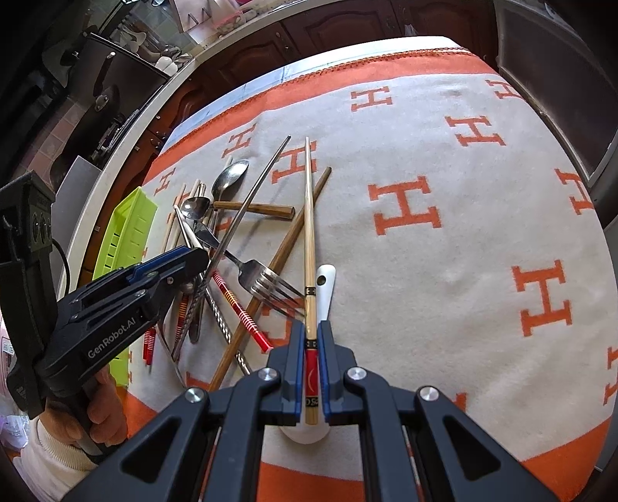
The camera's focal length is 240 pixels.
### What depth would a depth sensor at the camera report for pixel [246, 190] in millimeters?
223

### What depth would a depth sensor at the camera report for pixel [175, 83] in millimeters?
493

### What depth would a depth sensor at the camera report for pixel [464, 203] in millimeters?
133

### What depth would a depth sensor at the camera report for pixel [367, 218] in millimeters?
160

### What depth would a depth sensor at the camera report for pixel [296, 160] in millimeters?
210

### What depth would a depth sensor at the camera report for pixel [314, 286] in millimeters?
138

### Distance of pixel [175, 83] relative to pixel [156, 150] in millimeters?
266

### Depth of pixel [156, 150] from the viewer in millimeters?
497

